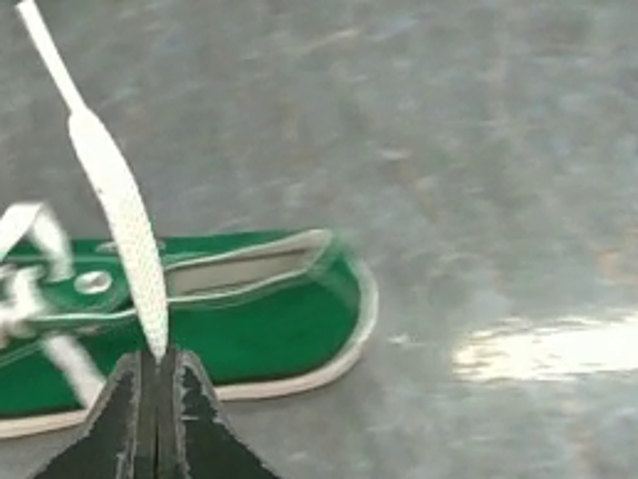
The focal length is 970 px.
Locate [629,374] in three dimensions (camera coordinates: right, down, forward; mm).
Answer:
(119, 53, 398)

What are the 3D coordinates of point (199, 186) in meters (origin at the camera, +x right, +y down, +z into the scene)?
(-0.057, -0.025, 0.452)

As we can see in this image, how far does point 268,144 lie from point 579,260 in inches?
5.72

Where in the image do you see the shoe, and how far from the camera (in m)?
[218, 322], 0.381 m

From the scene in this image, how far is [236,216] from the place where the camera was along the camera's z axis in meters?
0.445

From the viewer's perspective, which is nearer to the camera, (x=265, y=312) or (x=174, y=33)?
(x=265, y=312)

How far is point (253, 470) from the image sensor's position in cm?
9.9

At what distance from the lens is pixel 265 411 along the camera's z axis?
41.2 centimetres

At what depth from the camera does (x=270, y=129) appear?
458mm

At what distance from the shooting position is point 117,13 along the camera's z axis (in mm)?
494

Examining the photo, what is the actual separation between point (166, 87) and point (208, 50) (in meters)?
0.028

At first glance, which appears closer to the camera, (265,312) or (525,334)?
(265,312)

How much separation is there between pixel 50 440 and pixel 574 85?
0.915 feet

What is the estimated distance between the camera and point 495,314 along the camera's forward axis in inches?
16.28

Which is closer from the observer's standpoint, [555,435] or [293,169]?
[555,435]

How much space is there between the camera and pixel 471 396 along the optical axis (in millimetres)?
403

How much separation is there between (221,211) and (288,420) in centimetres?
10.2

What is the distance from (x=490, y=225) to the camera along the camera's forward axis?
42.7 centimetres
